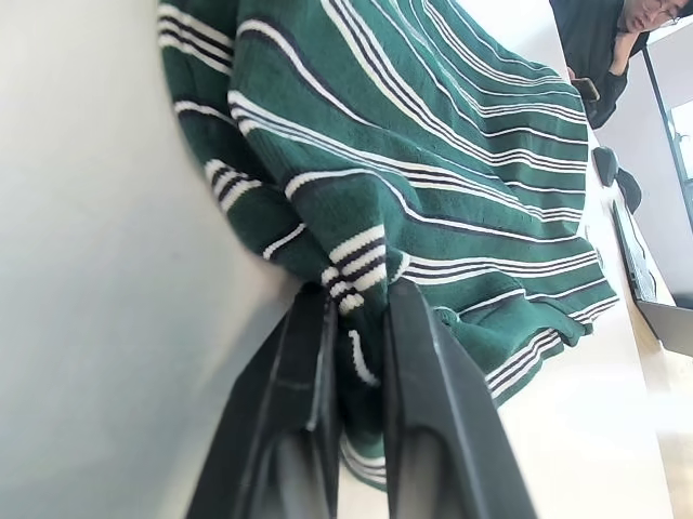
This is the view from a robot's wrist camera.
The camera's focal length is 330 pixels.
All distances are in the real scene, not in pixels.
dist the point at column 317, row 109 to the point at column 135, row 343 = 77 mm.
sensor-to-point at column 560, row 111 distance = 235 mm.
the point at column 20, row 133 ↔ the point at column 560, row 111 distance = 290 mm.
camera-nearest of the point at column 52, row 447 and the point at column 476, row 77 = The point at column 52, row 447.
the point at column 317, row 109 range from camera = 96 mm.
the point at column 20, row 133 distance from viewpoint = 66 mm.
